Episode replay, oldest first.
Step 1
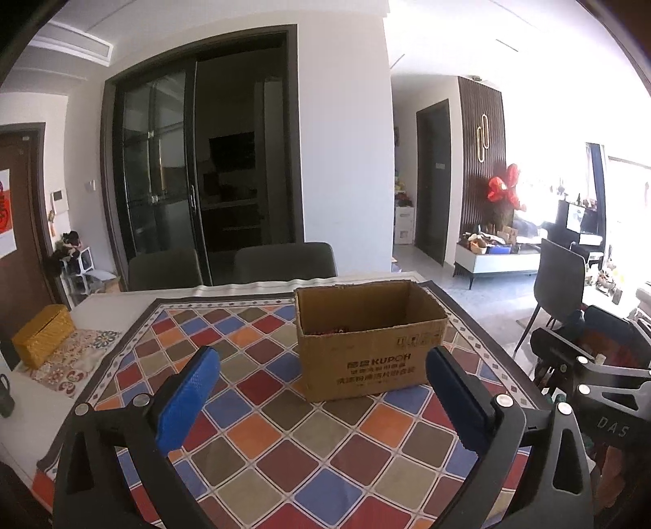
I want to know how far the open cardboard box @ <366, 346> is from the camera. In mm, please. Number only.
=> 346
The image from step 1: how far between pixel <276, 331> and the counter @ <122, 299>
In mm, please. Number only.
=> 697
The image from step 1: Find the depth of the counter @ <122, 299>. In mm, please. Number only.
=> 752
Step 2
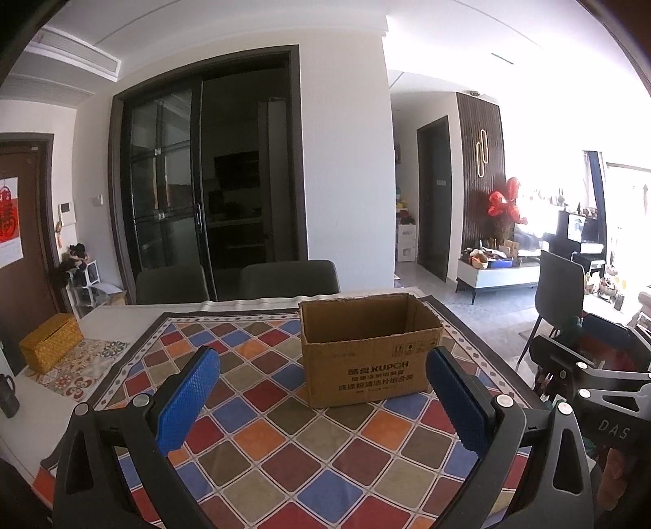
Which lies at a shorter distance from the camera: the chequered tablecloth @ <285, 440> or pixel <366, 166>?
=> chequered tablecloth @ <285, 440>
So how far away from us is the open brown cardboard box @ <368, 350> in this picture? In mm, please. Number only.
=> 367
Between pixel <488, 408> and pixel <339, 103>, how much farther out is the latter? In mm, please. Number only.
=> 1273
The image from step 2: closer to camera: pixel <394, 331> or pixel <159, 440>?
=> pixel <159, 440>
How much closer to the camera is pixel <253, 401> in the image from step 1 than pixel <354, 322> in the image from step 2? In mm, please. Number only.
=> 119
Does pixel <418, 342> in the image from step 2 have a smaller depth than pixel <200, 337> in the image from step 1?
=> yep
